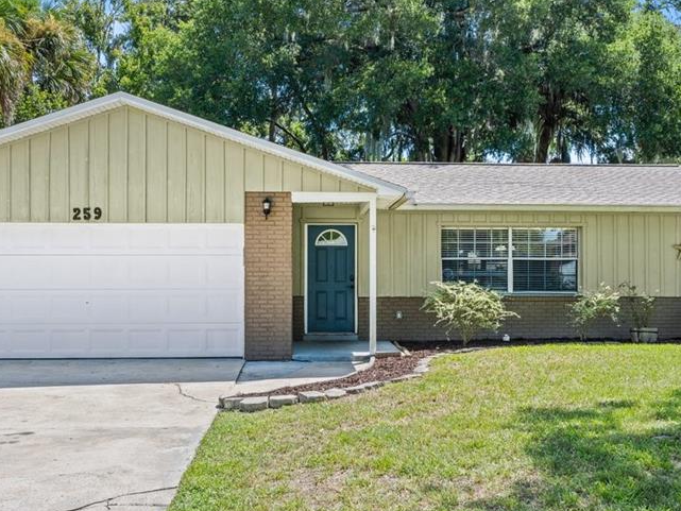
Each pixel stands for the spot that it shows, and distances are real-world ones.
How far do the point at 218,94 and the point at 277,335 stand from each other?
13.9 metres

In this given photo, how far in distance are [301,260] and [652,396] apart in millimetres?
6839

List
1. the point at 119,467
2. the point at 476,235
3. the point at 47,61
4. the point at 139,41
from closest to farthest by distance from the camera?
the point at 119,467
the point at 476,235
the point at 47,61
the point at 139,41

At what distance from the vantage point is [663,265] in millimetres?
12127

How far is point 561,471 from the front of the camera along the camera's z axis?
4.37m

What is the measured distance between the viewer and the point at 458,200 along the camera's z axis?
38.2 ft

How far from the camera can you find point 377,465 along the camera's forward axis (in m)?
4.66

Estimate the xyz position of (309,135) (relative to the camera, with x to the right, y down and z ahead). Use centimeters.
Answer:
(-108, -419, 2441)

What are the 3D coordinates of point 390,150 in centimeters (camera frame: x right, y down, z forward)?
(172, -363, 2416)

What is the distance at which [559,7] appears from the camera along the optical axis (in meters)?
22.4

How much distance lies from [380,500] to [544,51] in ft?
68.4

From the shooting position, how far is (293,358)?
985cm

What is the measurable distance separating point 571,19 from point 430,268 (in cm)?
1418

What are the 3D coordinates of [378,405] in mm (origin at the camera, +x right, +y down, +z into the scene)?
(357, 1399, 6552)

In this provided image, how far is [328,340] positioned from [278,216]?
10.0ft

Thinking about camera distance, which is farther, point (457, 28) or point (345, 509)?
point (457, 28)

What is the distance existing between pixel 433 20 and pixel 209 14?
7.01 m

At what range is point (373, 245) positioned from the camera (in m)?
9.72

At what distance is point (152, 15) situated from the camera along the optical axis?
28.9m

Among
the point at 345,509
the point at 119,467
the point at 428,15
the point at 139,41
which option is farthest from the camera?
the point at 139,41

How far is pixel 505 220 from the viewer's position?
39.3ft

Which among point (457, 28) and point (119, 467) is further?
point (457, 28)
